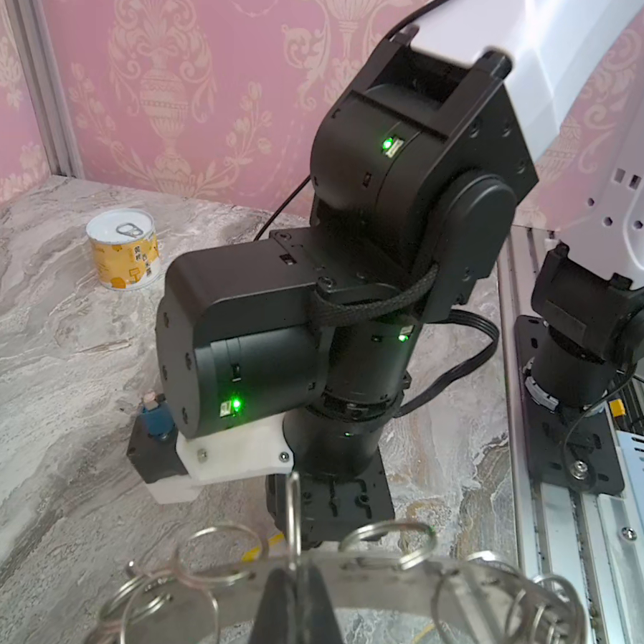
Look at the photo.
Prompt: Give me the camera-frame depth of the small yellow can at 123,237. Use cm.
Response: 54.5

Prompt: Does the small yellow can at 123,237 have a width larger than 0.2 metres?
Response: Nope

